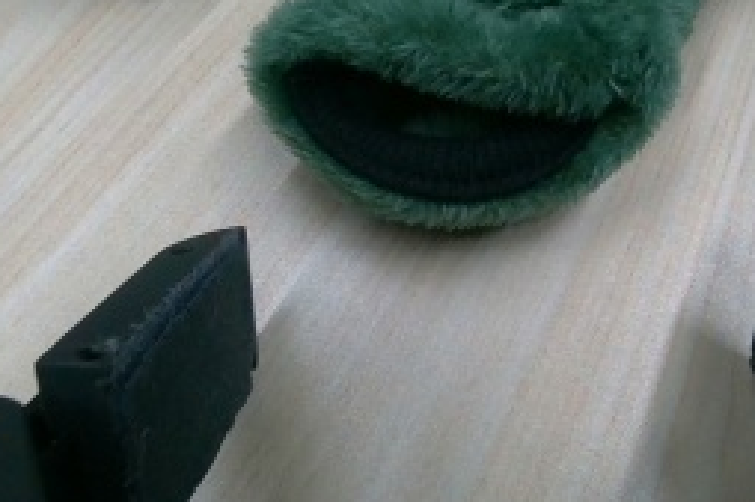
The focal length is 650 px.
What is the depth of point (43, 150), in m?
0.122
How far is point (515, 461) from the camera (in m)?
0.096
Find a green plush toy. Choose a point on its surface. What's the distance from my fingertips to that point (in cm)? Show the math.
Where the fingertips would meet: pixel (504, 268), depth ≈ 11.4 cm
Green plush toy: pixel (465, 69), depth ≈ 9.3 cm
Ahead = object depth − fingertip depth = 9.3 − 11.4 = -2.1 cm
Right of the fingertips ≈ -0.7 cm
Down from the fingertips ≈ -3.0 cm
Distance = √(ahead² + right² + down²) = √((-2.1)² + (-0.7)² + (-3.0)²) = 3.7 cm
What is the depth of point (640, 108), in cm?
9.8
